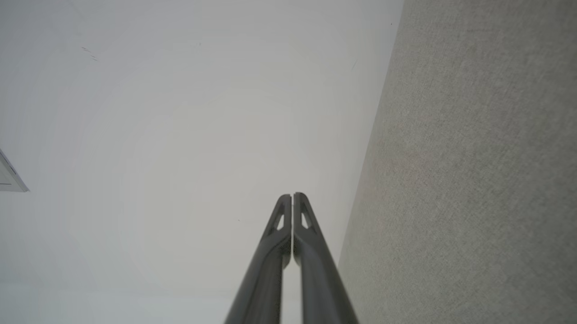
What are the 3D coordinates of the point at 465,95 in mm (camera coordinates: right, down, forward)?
(138, -51, 168)

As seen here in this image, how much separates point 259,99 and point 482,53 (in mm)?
318

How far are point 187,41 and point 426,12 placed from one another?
34.8cm

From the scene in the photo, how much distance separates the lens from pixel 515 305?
0.127 meters

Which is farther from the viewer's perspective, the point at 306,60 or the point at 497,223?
the point at 306,60

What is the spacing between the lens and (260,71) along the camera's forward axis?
390 millimetres

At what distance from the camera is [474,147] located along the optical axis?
0.524 feet

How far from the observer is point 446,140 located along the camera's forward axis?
0.188m

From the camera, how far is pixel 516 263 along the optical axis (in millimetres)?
127

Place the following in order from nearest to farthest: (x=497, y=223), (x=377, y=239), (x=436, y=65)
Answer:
(x=497, y=223) → (x=436, y=65) → (x=377, y=239)

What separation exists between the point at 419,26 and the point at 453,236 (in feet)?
0.697

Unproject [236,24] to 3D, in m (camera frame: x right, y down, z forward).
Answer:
(-0.084, -0.227, 0.365)

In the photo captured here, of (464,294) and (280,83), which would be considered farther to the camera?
(280,83)

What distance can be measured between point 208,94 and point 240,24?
5.12 inches

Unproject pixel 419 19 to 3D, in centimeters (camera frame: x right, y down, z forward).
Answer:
(14.3, -15.4, 23.5)

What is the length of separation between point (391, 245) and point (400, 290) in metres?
0.050

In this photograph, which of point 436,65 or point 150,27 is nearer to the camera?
point 436,65

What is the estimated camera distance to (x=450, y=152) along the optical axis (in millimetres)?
183

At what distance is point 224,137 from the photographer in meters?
0.429

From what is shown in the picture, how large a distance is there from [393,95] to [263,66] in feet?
0.723

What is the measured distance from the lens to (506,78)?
13.5 centimetres

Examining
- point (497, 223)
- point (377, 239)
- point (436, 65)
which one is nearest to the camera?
point (497, 223)

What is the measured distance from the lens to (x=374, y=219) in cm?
33.8
